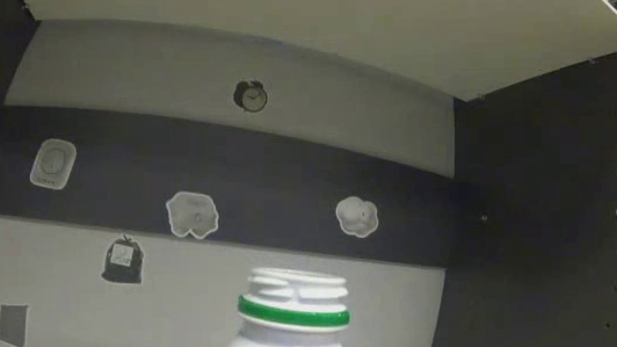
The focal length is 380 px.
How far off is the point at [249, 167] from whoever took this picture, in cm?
about 32.6 cm
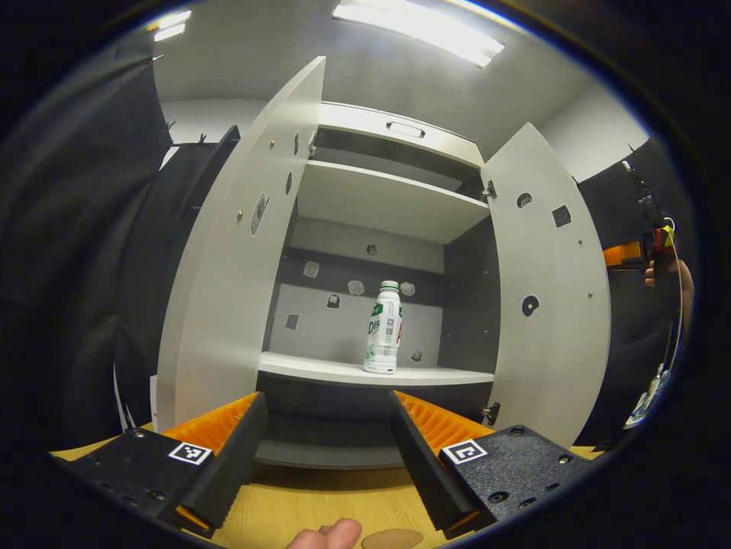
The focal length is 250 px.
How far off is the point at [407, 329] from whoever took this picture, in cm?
about 68.4 cm
